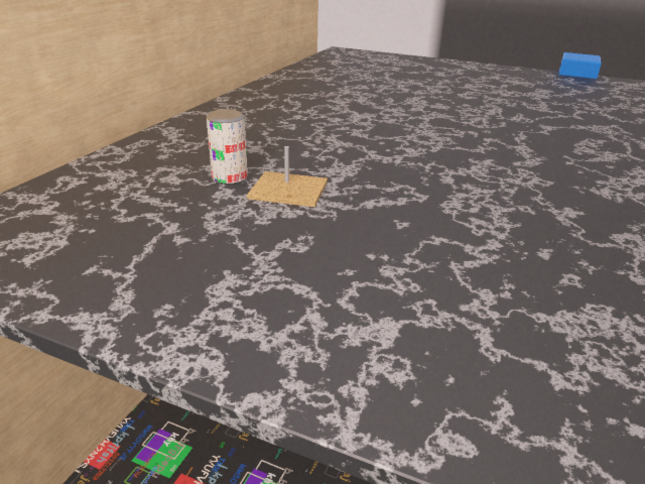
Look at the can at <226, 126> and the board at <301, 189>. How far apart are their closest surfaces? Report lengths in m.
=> 0.027 m.
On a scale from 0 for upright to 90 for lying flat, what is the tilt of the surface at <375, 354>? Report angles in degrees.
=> 90 deg.
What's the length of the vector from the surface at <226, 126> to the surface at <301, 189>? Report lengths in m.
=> 0.169 m.
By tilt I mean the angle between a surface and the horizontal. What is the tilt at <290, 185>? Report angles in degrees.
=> 3 deg.
